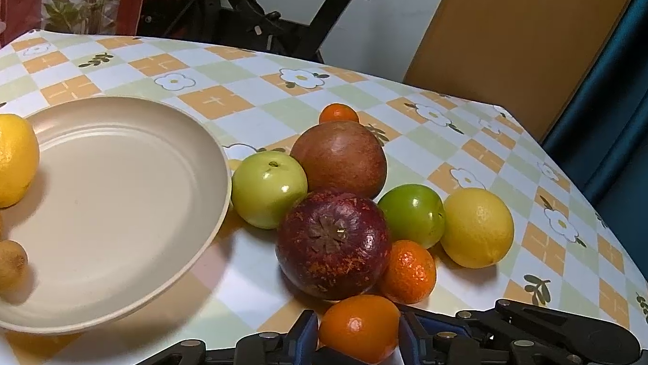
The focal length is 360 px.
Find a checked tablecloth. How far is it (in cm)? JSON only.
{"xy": [530, 180], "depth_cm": 42.1}
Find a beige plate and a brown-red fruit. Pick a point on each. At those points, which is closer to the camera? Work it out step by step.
Beige plate: at (126, 247), depth ≈ 16.4 cm
Brown-red fruit: at (340, 159), depth ≈ 20.9 cm
Comparison: 16.4 < 20.9
Closer: beige plate
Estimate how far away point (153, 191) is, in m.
0.195
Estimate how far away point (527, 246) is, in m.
0.309
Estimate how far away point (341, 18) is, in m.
1.095
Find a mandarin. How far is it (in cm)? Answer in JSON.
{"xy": [409, 271], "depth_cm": 19.4}
